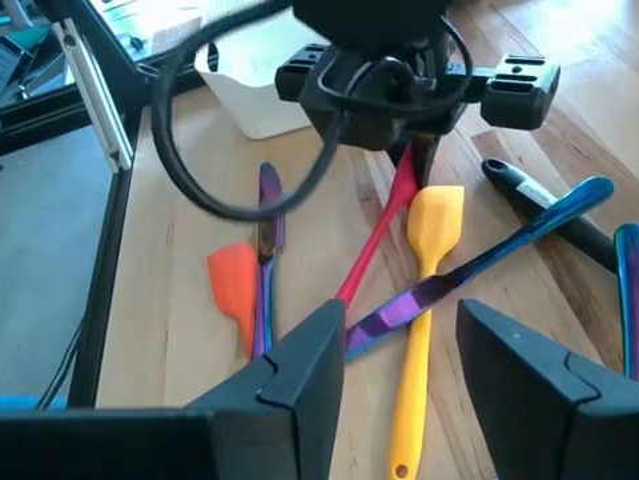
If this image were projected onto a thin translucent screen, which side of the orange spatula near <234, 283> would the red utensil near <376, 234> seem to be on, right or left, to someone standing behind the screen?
Left
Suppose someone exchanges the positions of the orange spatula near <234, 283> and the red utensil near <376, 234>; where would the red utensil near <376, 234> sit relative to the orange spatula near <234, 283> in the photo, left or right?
Left
